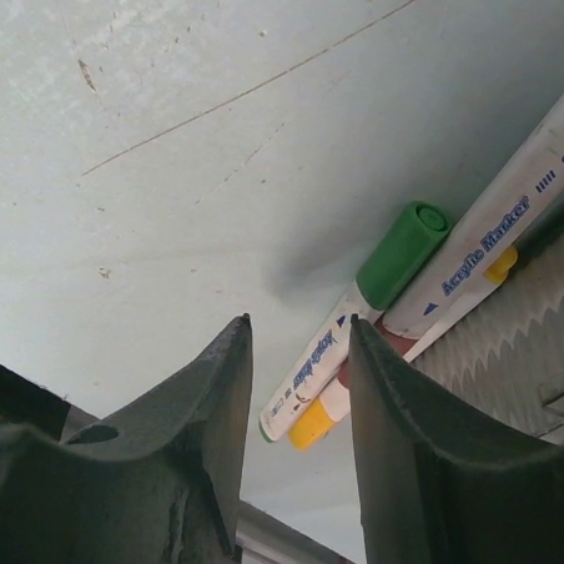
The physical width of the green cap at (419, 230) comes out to 0.012 meters.
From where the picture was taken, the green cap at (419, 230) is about 0.128 meters away.
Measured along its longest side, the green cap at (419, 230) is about 0.030 meters.
